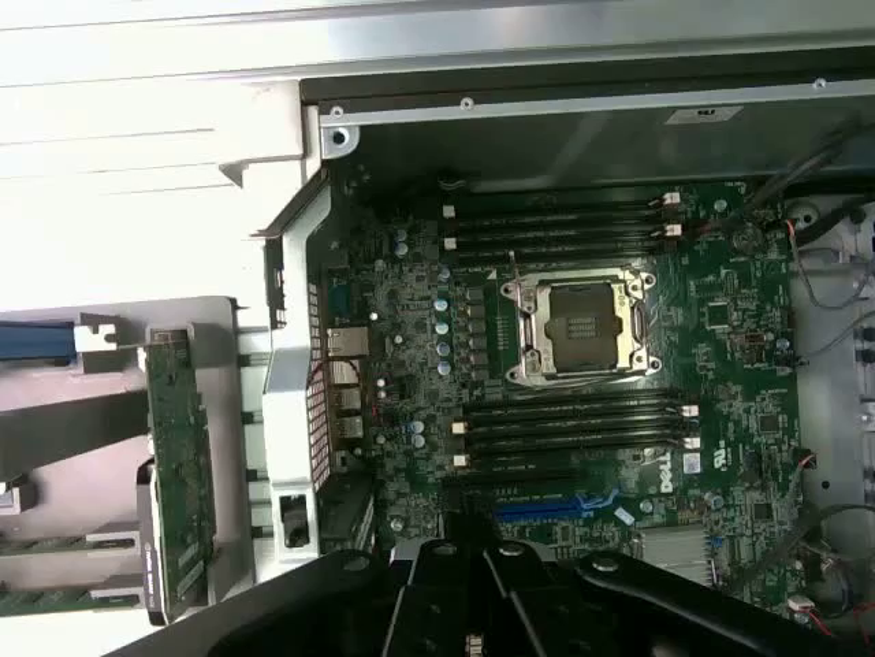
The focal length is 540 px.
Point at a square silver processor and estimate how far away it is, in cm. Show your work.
Position in the image: (581, 315)
Endpoints: (518, 331), (645, 323)
Span in pixels = sqrt((645 - 518)^2 + (331 - 323)^2) = 127 px
Physical span ≈ 8.4 cm
Depth = focal length * physical span / span in pixels = 540 * 8.4 / 127 = 35.7 cm
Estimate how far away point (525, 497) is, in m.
0.354
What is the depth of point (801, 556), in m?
0.353
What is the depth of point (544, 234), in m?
0.355
